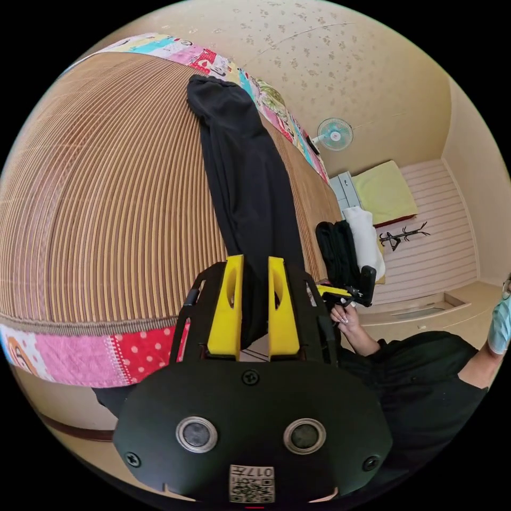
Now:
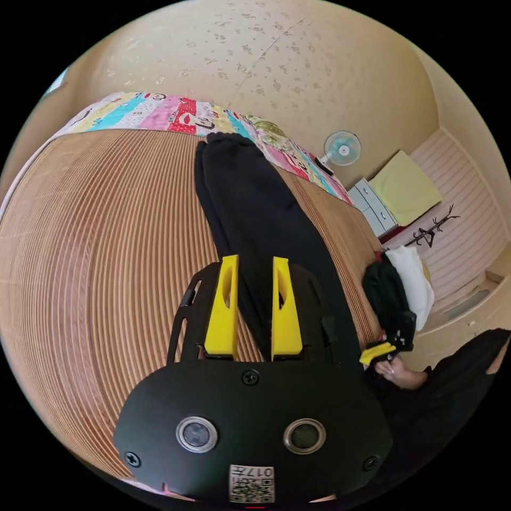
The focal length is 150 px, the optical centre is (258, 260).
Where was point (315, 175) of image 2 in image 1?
[300, 145]
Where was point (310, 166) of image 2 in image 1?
[299, 137]
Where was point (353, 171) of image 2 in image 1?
[339, 161]
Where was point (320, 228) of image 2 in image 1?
[289, 175]
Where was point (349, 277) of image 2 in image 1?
[306, 222]
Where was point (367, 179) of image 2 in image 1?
[351, 173]
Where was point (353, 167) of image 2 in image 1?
[340, 155]
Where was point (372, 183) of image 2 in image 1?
[355, 179]
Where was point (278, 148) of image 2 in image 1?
[274, 111]
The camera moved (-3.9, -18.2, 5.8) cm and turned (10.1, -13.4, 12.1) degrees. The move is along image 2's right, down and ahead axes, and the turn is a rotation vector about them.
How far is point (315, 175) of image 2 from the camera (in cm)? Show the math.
In image 1: (300, 145)
Lens distortion: too large to triangulate
Estimated depth ~ 96.5 cm
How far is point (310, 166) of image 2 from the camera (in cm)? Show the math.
In image 1: (299, 137)
Lens distortion: too large to triangulate
Estimated depth ~ 104.6 cm
